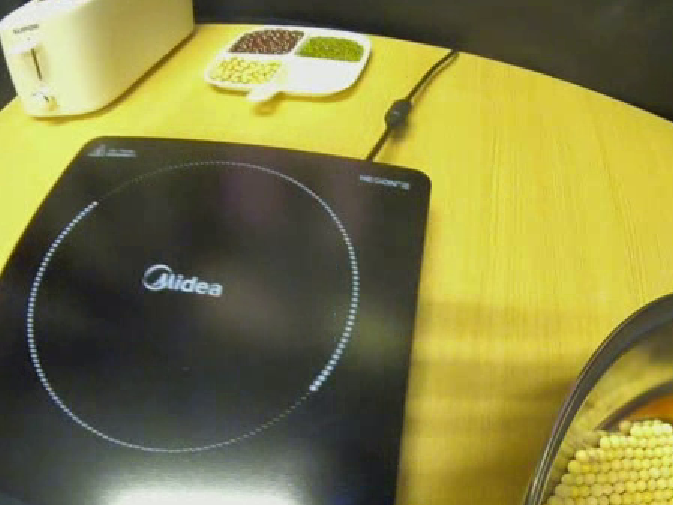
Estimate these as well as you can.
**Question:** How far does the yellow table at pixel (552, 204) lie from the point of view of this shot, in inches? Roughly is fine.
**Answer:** 15 in

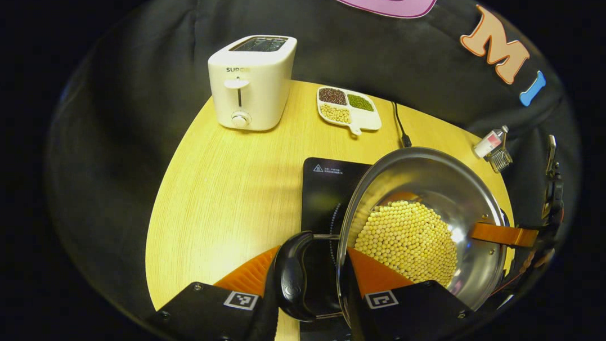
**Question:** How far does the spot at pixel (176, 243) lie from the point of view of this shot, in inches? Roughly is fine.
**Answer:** 7 in

